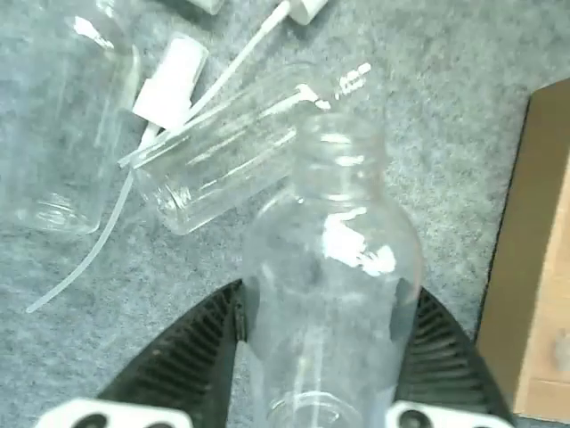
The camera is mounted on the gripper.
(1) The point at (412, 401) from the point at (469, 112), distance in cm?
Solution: 16.7 centimetres
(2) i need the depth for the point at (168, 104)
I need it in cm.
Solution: 18.1 centimetres
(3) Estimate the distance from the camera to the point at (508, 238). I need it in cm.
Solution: 20.3 centimetres
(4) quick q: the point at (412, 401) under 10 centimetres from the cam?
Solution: yes
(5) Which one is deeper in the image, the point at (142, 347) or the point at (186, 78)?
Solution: the point at (142, 347)
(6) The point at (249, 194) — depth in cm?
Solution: 20.6 centimetres
